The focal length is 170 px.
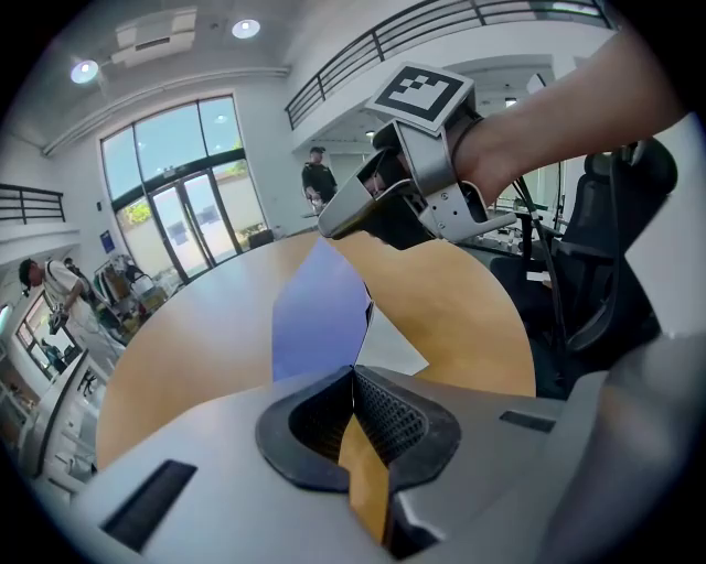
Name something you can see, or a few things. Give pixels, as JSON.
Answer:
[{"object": "white page", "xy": [392, 354]}]

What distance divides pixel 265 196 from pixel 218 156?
147.4 centimetres

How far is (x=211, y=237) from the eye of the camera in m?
3.119

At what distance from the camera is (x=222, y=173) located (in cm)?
278.3

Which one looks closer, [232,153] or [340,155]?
[232,153]

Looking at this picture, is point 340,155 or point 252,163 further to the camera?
point 340,155

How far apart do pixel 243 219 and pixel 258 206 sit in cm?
50.4

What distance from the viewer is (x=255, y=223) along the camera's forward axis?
12.100 feet

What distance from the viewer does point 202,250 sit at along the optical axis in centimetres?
305.7

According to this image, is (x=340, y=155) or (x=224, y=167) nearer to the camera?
(x=224, y=167)

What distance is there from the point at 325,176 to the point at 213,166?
2.896 m

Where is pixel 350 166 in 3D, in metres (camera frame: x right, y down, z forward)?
(-0.014, -3.778, 4.625)

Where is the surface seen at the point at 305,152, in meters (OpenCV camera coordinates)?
(-1.199, -3.506, 3.607)

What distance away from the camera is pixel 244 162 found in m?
2.990

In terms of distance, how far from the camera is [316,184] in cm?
216.9

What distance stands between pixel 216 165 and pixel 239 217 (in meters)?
1.352

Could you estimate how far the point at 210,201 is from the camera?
9.338 feet

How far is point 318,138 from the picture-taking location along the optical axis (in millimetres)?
3405
